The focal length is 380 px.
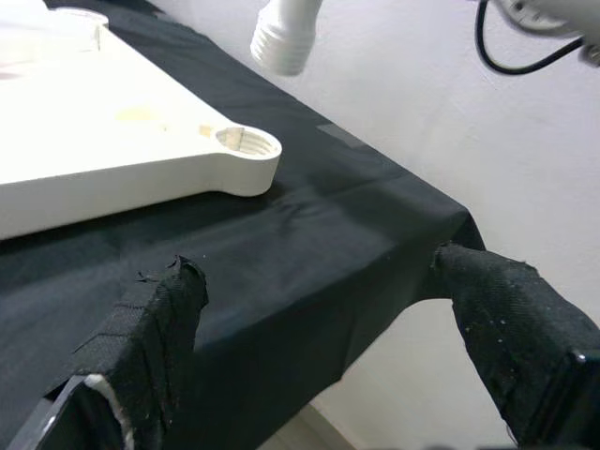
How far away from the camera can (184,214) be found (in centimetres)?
27.2

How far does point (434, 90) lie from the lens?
48.8 centimetres

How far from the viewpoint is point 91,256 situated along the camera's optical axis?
0.22 metres

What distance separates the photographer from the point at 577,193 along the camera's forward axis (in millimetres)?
432

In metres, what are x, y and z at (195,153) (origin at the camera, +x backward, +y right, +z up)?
(-0.269, -0.076, 0.052)

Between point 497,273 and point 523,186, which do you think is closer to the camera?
point 497,273

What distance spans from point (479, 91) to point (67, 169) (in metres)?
0.44

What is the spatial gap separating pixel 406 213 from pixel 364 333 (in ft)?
0.39

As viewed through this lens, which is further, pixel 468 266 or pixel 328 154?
pixel 328 154

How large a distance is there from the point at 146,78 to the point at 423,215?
0.30 metres

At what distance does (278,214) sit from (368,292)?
92 millimetres

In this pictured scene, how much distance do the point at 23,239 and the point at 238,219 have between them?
130mm

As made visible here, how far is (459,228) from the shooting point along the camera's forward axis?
41.1 cm

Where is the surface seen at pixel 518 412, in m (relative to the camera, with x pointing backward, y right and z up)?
(-0.072, 0.041, -0.035)

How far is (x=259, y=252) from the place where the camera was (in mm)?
260

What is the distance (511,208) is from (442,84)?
179 millimetres

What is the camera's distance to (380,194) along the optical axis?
1.224 ft

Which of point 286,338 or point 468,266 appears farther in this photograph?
point 286,338

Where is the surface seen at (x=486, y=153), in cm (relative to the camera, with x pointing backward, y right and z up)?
(-47.6, 22.9, 9.2)

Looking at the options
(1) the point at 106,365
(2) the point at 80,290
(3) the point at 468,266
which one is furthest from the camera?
(2) the point at 80,290

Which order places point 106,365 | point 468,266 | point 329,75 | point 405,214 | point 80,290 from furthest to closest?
point 329,75
point 405,214
point 80,290
point 468,266
point 106,365

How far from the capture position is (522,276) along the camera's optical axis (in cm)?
7.8

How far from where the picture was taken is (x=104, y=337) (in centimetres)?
6.7
